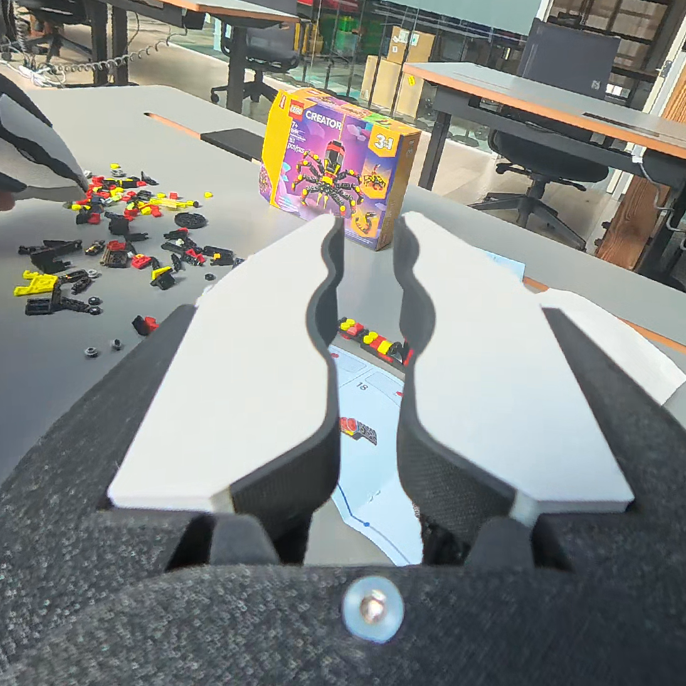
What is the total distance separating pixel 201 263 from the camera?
48.7cm

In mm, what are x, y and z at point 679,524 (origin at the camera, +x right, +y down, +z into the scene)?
(41, 21, 63)

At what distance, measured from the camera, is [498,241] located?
26.50 inches

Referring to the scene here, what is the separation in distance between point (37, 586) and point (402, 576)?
3.9cm

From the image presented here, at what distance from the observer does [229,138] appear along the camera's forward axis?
793 millimetres

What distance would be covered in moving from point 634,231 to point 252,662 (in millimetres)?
2792

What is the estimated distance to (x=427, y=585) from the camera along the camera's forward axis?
5.6 cm

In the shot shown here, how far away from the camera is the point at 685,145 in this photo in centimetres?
146.9

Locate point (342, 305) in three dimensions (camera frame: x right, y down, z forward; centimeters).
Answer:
(0.2, -4.4, 48.0)

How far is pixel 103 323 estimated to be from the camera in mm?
400

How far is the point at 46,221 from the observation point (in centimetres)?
49.7

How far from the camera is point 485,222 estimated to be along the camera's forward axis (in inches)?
28.07

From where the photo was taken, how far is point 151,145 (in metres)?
0.706

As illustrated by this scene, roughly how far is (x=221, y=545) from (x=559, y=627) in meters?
0.036

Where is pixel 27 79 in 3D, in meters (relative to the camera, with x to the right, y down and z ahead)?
(-2.025, -1.742, 3.122)
